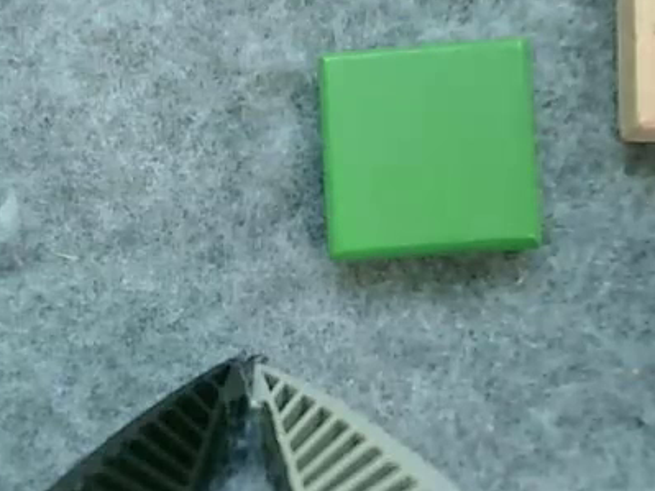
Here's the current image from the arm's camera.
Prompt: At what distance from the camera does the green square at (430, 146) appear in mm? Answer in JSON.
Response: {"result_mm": 124}

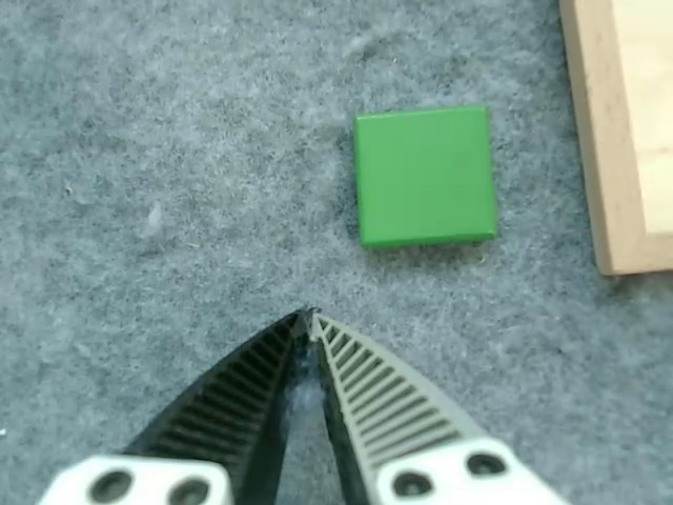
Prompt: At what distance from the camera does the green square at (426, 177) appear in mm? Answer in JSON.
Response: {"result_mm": 122}

